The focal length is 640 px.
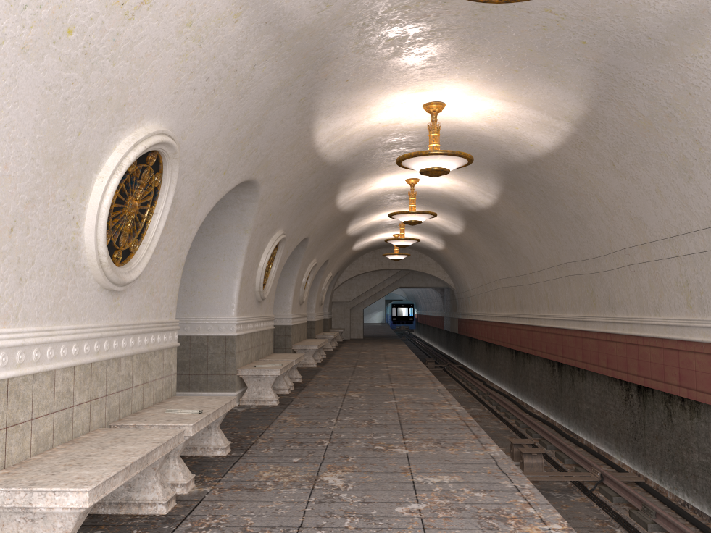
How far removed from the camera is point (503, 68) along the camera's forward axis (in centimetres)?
699

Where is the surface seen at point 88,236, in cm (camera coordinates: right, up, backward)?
(-172, 19, -413)

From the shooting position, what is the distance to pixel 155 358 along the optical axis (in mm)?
5651

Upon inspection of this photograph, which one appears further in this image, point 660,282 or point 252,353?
point 252,353

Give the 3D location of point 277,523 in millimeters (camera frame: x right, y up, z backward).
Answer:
(-482, -1600, -3997)

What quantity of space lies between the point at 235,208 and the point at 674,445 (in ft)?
20.8

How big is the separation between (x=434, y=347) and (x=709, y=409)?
3254 centimetres

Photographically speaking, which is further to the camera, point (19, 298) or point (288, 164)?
point (288, 164)

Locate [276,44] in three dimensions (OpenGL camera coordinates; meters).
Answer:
(-0.64, 1.80, -5.19)

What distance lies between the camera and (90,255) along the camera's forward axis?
4.20m

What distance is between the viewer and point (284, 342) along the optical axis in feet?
48.9

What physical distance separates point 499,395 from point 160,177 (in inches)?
573

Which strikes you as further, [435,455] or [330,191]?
[330,191]

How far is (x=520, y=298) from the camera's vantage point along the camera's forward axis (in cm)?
1587

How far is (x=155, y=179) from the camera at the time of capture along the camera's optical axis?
16.1 ft

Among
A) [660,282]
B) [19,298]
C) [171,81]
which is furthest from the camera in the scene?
[660,282]

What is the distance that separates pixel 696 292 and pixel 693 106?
239cm

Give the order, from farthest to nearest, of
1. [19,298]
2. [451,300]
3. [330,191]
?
1. [451,300]
2. [330,191]
3. [19,298]

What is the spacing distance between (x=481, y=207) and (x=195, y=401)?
381 inches

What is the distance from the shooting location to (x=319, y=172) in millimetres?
9864

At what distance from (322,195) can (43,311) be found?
314 inches

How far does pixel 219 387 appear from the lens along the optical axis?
8.90 m

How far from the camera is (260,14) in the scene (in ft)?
15.2
